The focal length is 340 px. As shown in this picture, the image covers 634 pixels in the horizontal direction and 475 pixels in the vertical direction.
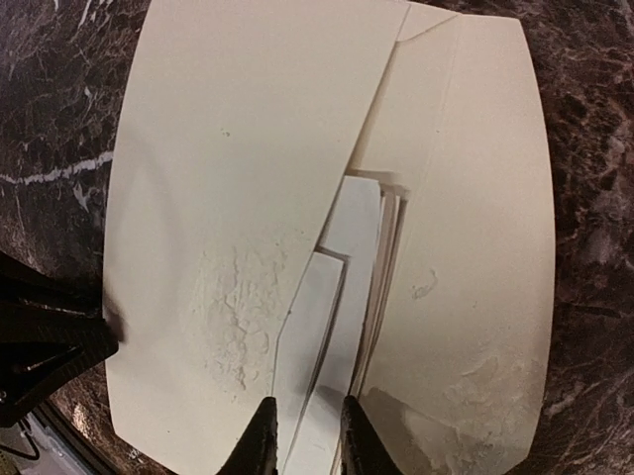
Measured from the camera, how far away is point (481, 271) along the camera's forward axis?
84 mm

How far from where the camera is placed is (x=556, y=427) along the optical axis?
7.9cm

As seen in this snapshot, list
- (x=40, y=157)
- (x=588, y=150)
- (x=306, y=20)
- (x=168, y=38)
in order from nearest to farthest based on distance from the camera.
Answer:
(x=588, y=150) < (x=306, y=20) < (x=168, y=38) < (x=40, y=157)

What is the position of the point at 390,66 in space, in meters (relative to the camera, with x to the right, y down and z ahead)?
(0.023, -0.048, 0.085)

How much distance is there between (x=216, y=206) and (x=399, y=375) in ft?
0.261

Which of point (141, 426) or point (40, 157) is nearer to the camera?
point (141, 426)

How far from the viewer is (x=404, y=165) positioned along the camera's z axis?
0.286 ft

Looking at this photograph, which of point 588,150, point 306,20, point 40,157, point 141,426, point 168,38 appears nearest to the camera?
point 588,150

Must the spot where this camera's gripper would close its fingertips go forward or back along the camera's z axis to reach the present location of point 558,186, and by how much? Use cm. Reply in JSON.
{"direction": "back", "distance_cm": 1.9}

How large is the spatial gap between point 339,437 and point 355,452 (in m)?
0.047

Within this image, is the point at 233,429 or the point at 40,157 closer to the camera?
the point at 233,429

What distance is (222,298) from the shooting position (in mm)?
112

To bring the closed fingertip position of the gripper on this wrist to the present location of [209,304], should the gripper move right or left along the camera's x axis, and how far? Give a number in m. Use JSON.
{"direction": "left", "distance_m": 0.035}

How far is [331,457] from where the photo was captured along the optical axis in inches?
4.24

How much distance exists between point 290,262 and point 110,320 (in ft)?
0.326

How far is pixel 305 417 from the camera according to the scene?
0.108m

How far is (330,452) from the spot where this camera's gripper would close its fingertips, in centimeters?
3.1

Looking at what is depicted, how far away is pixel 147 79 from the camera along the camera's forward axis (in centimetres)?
11.8

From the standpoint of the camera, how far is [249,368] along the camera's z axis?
4.42 inches

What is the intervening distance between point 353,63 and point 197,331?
105 millimetres

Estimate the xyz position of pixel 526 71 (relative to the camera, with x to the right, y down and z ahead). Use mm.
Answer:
(59, -45, 71)

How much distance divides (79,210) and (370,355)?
0.160m

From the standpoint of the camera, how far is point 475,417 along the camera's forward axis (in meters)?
0.088

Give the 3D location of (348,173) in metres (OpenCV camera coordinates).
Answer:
(0.011, -0.018, 0.093)

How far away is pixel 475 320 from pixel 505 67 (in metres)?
0.070

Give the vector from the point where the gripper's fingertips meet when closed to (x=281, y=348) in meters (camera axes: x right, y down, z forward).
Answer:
(-0.009, -0.016, 0.013)

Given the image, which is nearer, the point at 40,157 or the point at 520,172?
the point at 520,172
